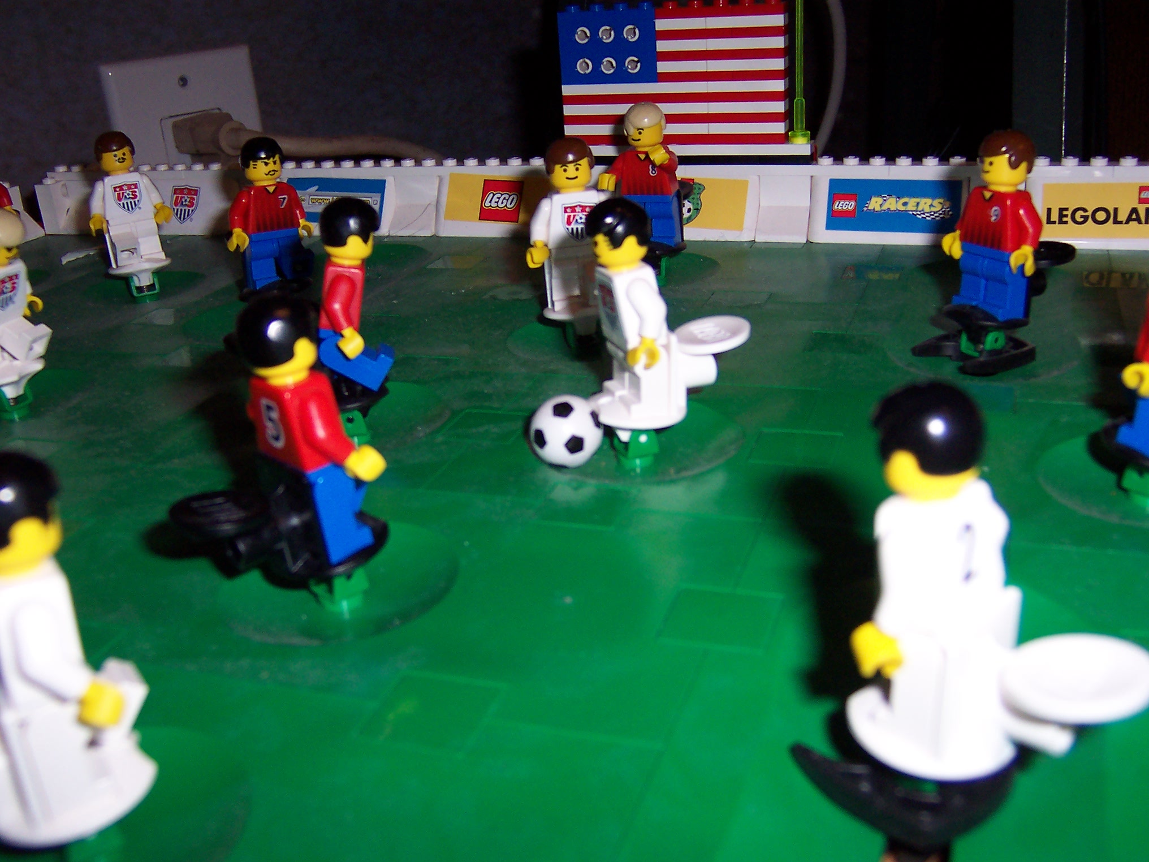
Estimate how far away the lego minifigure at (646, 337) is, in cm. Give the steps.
Edge pixels: (627, 196), (627, 465)
Physical size ≈ 5.1 cm
Size in the image = 465 − 196 = 269 px
Focal length ≈ 1190 px
Depth = focal length × physical size ÷ size in the image = 1190 × 5.1 ÷ 269 = 22.6 cm
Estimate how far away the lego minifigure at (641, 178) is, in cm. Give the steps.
Edge pixels: (642, 102), (661, 255)
Physical size ≈ 4.6 cm
Size in the image = √((661 − 642)² + (255 − 102)²) = 154 px
Depth = focal length × physical size ÷ size in the image = 1190 × 4.6 ÷ 154 = 35.5 cm
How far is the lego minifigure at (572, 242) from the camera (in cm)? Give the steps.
Edge pixels: (585, 142), (567, 336)
Physical size ≈ 4.9 cm
Size in the image = √((585 − 567)² + (336 − 142)²) = 195 px
Depth = focal length × physical size ÷ size in the image = 1190 × 4.9 ÷ 195 = 29.9 cm
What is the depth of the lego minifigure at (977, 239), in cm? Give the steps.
Edge pixels: (1027, 135), (962, 371)
Physical size ≈ 5.5 cm
Size in the image = √((1027 − 962)² + (371 − 135)²) = 245 px
Depth = focal length × physical size ÷ size in the image = 1190 × 5.5 ÷ 245 = 26.7 cm
